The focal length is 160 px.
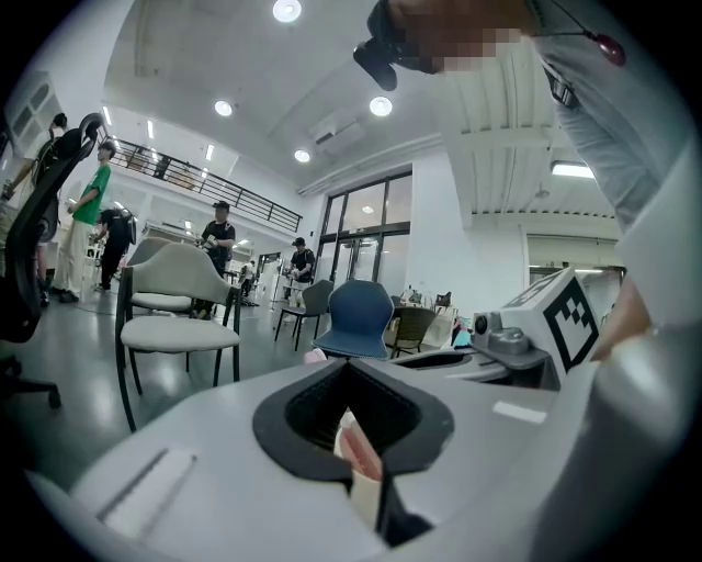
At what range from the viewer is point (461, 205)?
2265 mm

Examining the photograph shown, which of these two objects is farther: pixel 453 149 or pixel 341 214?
pixel 341 214

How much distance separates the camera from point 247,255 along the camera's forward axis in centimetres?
741.8

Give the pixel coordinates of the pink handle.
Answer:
[358,454]

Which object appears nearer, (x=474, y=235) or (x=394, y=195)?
(x=474, y=235)

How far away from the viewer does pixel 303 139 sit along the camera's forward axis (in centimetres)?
444.2

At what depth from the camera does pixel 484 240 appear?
2.640 metres

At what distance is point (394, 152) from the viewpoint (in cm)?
389.2

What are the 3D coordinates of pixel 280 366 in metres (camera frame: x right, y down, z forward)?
(-0.585, 0.779, 1.299)

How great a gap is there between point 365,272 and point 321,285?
3.014m

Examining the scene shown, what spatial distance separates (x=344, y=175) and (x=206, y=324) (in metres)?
5.910

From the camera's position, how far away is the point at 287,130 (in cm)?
406.5

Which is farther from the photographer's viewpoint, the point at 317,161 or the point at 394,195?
the point at 317,161

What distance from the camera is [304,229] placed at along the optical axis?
6277mm

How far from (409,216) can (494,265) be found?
236.0 cm

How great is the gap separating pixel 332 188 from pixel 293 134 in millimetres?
2300

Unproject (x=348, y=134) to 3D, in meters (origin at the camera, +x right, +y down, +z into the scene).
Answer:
(0.045, -4.197, 3.944)

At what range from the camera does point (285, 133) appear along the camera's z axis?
417.9 centimetres
